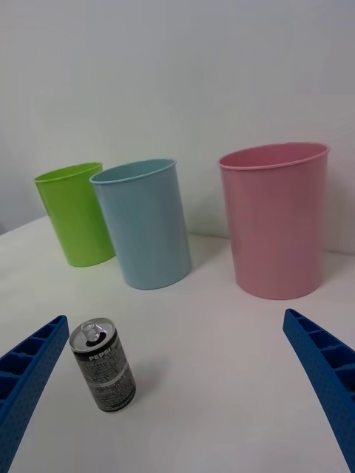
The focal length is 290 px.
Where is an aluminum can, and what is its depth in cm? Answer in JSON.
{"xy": [103, 366], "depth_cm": 31.5}
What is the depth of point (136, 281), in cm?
57.7
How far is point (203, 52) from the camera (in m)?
0.552
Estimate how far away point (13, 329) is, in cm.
53.2
